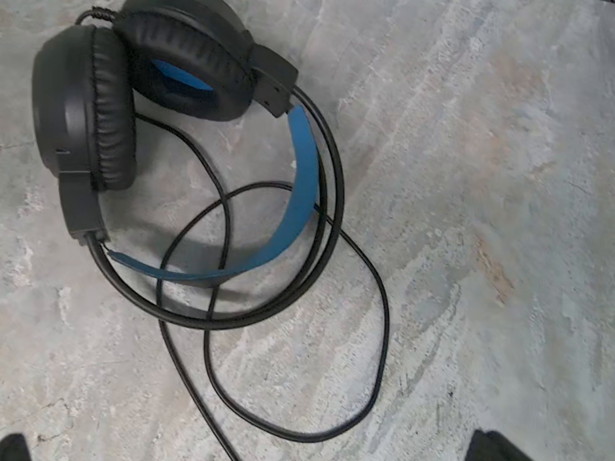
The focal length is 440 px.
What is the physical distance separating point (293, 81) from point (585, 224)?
0.902 ft

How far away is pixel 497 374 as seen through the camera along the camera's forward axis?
34.7 centimetres

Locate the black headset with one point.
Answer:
(146, 90)

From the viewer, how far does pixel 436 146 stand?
1.295 ft

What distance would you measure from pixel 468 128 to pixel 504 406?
21.2cm

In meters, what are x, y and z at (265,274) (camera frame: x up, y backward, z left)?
(-0.030, -0.325, 0.032)

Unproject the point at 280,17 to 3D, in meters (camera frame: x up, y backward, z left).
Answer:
(0.185, -0.398, 0.026)

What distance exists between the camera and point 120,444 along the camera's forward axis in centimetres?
27.0

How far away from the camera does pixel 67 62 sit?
23.0 cm

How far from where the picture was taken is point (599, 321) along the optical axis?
1.250 ft

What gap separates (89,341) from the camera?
11.08 inches

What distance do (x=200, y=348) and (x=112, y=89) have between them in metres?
0.17

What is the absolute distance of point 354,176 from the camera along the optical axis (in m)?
0.37

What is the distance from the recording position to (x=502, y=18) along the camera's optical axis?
0.46m

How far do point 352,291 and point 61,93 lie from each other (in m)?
0.23

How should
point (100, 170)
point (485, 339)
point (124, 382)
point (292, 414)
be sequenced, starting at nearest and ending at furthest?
point (100, 170)
point (124, 382)
point (292, 414)
point (485, 339)

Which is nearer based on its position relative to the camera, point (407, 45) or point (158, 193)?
point (158, 193)
